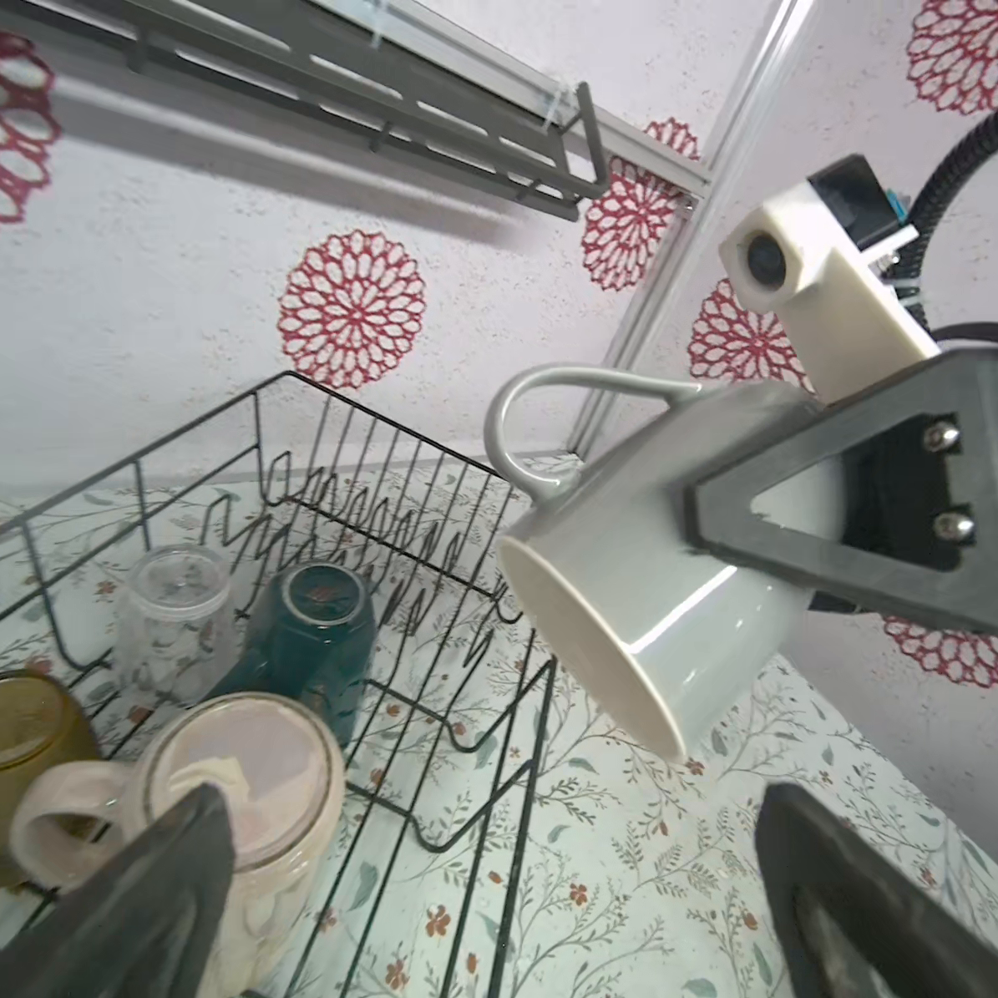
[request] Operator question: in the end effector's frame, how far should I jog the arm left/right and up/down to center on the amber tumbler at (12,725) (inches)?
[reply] Left 8.7 inches; down 4.3 inches
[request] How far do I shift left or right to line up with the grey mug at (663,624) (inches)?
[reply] Right 1.3 inches
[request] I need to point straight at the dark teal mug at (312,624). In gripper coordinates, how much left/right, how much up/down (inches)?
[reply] Left 4.2 inches; down 4.2 inches
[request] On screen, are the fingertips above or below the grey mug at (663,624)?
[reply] Below
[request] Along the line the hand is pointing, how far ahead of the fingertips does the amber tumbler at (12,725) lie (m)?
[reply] 0.117 meters
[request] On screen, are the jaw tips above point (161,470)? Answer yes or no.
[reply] No
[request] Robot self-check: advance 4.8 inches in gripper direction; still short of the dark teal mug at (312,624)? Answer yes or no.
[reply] Yes
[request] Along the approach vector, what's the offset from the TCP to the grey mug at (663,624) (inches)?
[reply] 1.4 inches
